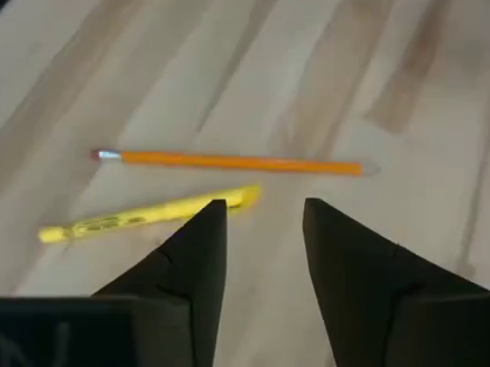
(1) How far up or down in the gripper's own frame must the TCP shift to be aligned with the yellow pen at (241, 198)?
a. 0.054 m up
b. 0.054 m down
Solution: b. 0.054 m down
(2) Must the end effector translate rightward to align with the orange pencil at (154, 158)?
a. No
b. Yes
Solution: a. No
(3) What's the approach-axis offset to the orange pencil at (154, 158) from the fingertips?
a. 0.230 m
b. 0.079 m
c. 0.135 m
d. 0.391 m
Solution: c. 0.135 m
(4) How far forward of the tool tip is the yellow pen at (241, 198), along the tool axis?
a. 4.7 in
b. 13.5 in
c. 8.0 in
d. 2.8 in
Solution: a. 4.7 in
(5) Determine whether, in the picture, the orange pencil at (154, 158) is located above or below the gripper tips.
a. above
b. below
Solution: a. above
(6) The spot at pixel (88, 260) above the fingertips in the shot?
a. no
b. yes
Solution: a. no
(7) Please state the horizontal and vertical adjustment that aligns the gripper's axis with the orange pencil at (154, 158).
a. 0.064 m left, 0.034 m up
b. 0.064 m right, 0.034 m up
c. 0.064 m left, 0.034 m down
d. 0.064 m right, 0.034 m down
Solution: c. 0.064 m left, 0.034 m down
